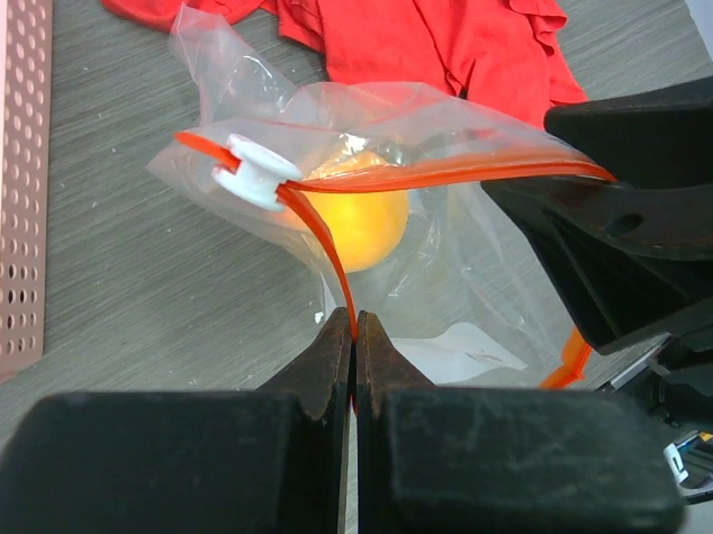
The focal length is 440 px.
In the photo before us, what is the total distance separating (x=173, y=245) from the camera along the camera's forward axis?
32.9cm

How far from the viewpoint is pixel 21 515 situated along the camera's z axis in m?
0.03

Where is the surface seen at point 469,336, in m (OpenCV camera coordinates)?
(0.099, 0.061, 0.387)

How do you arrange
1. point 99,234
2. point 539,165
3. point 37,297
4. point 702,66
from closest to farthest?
point 539,165 < point 37,297 < point 99,234 < point 702,66

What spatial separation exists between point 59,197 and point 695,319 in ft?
1.20

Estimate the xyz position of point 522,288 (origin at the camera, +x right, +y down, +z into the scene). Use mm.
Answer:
(151, 19, 400)

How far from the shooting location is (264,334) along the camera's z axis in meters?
0.34

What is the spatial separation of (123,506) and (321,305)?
32.5 centimetres

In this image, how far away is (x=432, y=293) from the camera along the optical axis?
0.38 metres

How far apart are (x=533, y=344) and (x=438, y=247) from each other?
12.8 centimetres

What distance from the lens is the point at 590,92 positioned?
0.43 m

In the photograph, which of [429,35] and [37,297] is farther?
[429,35]

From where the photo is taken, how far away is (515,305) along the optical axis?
39.7 centimetres

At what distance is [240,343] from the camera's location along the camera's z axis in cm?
33.6

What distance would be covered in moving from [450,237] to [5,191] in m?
0.31

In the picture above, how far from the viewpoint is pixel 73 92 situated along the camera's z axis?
31.9cm

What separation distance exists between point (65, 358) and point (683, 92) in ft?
1.21

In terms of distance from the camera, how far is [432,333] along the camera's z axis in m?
0.38

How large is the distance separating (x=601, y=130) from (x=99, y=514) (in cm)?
17.7

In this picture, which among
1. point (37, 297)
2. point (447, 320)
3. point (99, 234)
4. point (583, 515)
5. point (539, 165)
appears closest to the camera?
point (583, 515)

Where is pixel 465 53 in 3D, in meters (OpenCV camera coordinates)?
(0.094, -0.186, 0.381)

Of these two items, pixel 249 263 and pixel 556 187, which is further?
pixel 249 263

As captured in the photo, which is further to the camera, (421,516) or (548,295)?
(548,295)
